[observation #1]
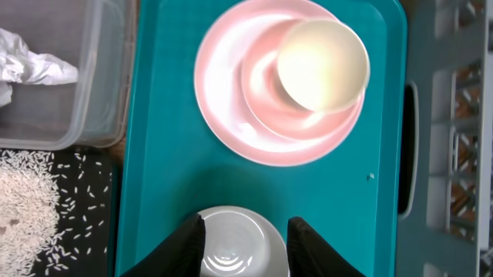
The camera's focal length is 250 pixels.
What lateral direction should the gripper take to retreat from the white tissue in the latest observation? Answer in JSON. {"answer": "right"}
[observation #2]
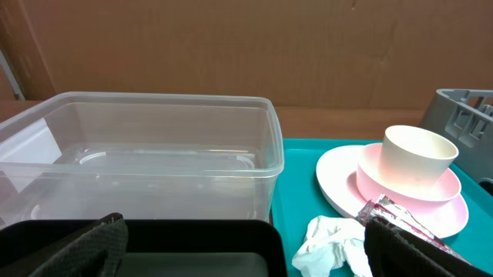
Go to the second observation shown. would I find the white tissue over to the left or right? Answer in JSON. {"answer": "right"}
